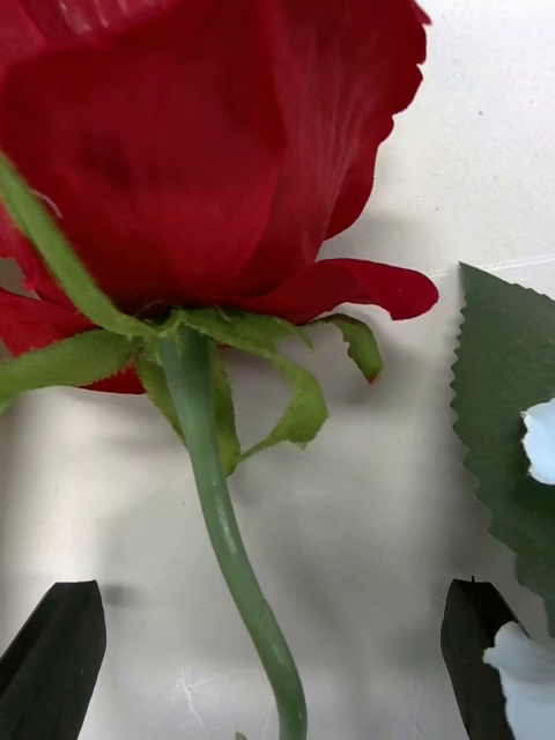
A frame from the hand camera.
* **the point at column 95, row 555 depth estimate:** 11.5 centimetres
* **range to the red flower located at column 195, row 140:** 5.4 centimetres
* **Distance (the red flower located at column 195, row 140, the point at column 417, row 215):** 7.8 centimetres
